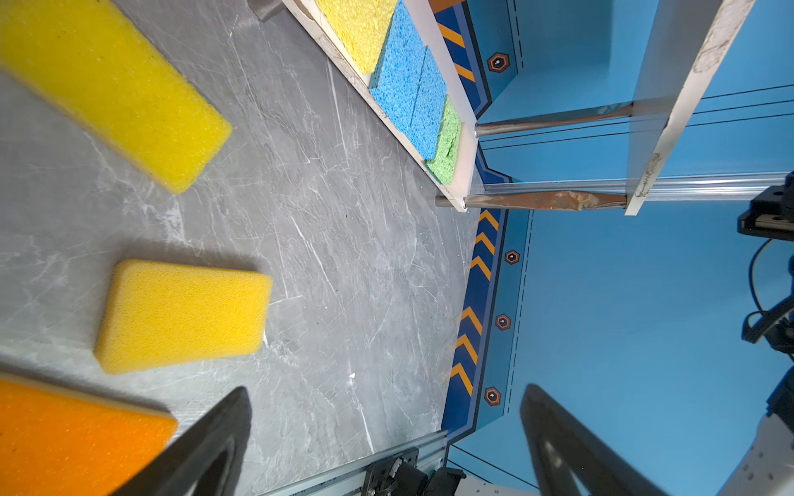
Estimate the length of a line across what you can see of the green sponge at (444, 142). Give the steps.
Real size: about 12.0 cm
Edges: (437, 177), (453, 106)
Apparent size = sqrt((453 - 437)^2 + (177 - 106)^2) = 73 px
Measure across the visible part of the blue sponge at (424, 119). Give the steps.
Real size: about 12.6 cm
Edges: (419, 151), (435, 63)
Apparent size = sqrt((435 - 419)^2 + (151 - 63)^2) = 89 px
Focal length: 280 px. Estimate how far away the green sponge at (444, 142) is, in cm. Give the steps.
Depth = focal length * real size / apparent size = 280 * 12.0 / 73 = 46.0 cm
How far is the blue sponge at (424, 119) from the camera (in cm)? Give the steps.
Depth = focal length * real size / apparent size = 280 * 12.6 / 89 = 39.6 cm
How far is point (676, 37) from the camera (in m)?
0.26
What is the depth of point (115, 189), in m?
0.20
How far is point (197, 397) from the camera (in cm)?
24.9
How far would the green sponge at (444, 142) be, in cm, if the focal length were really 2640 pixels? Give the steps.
Depth = focal length * real size / apparent size = 2640 * 12.0 / 73 = 434.0 cm
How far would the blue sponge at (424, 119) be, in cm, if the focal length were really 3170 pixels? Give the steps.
Depth = focal length * real size / apparent size = 3170 * 12.6 / 89 = 448.8 cm
